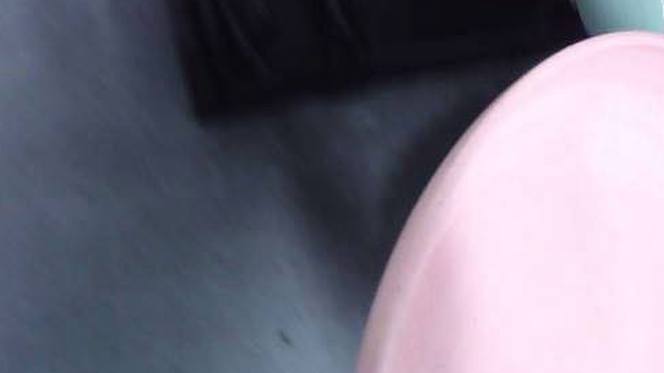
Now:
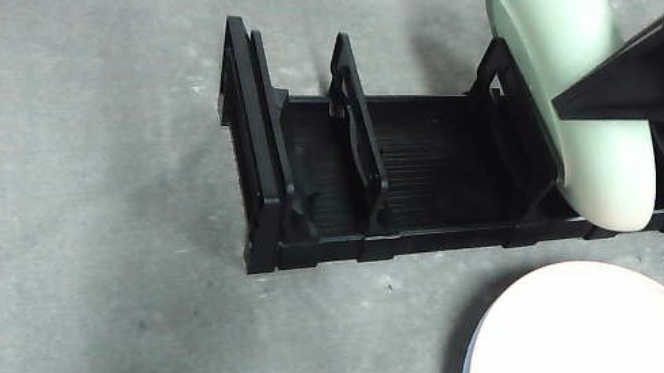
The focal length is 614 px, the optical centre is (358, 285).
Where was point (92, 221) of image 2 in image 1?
[3, 69]
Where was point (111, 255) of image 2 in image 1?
[31, 110]
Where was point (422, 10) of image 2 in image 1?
out of view
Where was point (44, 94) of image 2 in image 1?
out of view
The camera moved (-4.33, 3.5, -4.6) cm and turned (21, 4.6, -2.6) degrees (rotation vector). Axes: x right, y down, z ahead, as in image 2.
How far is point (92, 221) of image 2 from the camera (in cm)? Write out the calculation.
Match in image 1: (3, 69)
Lens distortion: small
Corrected for the turn = (3, 69) rotated by (-21, -4.6, 2.6) degrees = (-36, 281)
Disparity in x = -36 - 92 = -128 px
Pixels from centre = -36 - 358 = -394 px
Depth = (focal length * move right - pixels from centre * move ahead) / disparity = (614 * (-4.33) - (-394) * (-4.6)) / (-128) = (-2658.62 - 1812.4) / (-128) = -4471.02 / (-128) = 34.9 cm
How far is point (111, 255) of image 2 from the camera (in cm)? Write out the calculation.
Match in image 1: (31, 110)
Lens distortion: small
Corrected for the turn = (31, 110) rotated by (-21, -4.6, 2.6) degrees = (-17, 321)
Disparity in x = -17 - 111 = -128 px
Pixels from centre = -17 - 358 = -375 px
Depth = (focal length * move right - pixels from centre * move ahead) / disparity = (614 * (-4.33) - (-375) * (-4.6)) / (-128) = (-2658.62 - 1725) / (-128) = -4383.62 / (-128) = 34.2 cm
